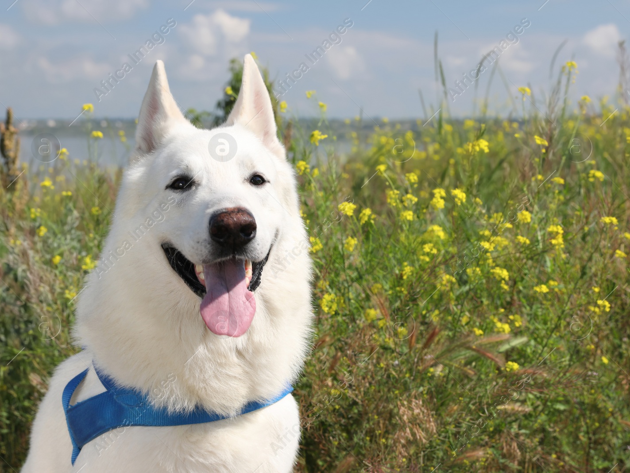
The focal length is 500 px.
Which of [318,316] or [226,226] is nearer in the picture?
[226,226]

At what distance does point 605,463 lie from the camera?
2935 mm

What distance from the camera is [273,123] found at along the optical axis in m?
2.73

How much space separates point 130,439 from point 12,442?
7.00 feet

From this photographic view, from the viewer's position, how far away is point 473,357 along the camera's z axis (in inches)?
114

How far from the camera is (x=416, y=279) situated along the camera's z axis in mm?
2738

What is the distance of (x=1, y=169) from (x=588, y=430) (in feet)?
14.6

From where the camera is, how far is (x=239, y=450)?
6.63 feet

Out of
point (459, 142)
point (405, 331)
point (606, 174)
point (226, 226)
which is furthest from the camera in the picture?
point (459, 142)

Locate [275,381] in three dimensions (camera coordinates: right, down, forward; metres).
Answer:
(-0.18, 0.64, 2.22)

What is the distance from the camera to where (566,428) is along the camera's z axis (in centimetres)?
300

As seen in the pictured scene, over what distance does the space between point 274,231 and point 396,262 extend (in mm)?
1130

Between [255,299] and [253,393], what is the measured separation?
1.32 feet

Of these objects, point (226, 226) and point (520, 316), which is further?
point (520, 316)

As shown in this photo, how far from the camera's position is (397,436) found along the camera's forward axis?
2462 millimetres

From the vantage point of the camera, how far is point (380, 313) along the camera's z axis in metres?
2.74

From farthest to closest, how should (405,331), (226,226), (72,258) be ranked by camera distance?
(72,258)
(405,331)
(226,226)

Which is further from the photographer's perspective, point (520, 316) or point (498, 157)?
point (498, 157)

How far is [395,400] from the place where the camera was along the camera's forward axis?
260cm

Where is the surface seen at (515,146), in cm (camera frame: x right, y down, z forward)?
(258, -115, 647)

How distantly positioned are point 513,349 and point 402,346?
870 millimetres

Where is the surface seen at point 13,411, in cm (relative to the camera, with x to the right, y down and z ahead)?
(-206, 119, 340)

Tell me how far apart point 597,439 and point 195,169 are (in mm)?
2887
